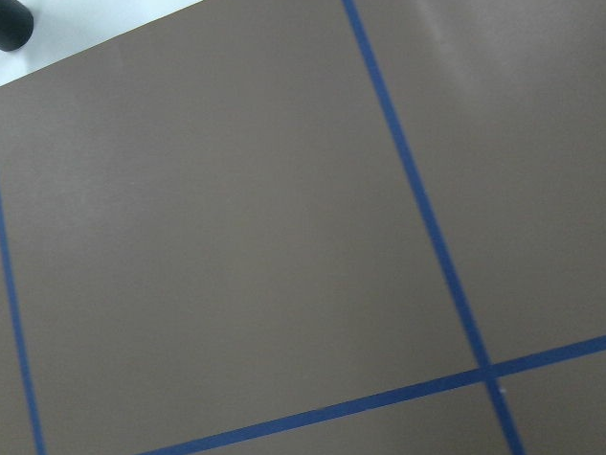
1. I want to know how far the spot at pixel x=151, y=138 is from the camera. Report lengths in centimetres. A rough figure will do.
Roughly 43 centimetres
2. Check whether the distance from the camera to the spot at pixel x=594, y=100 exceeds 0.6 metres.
No
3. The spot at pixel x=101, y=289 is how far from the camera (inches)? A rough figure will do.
Roughly 17 inches
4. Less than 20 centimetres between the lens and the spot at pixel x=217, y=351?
No
